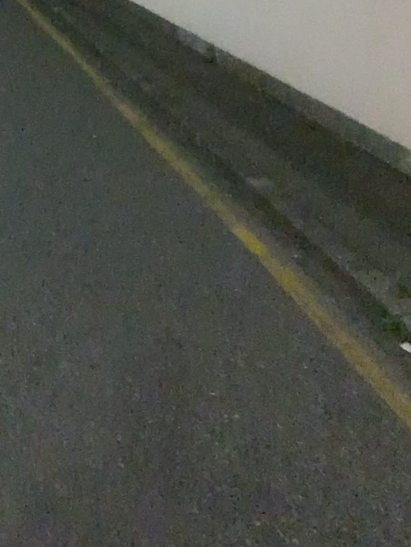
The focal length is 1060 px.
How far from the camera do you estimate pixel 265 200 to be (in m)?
4.80

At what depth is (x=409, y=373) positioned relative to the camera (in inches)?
130

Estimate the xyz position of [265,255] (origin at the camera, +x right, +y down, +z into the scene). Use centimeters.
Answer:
(23, -7, 418)

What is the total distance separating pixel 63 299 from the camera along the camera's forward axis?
364cm

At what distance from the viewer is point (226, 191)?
194 inches

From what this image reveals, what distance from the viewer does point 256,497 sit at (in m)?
2.60

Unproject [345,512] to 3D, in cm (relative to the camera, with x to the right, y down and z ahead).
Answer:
(32, 54, 258)

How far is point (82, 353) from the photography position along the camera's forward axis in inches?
128

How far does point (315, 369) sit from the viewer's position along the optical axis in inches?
129

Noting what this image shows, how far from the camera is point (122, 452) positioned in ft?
8.96

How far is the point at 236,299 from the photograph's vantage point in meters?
3.76
